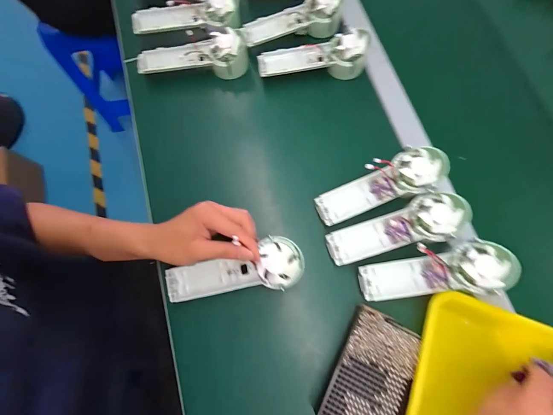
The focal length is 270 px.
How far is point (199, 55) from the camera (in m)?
0.425
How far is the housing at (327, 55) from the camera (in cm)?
44.4
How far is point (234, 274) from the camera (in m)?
0.332
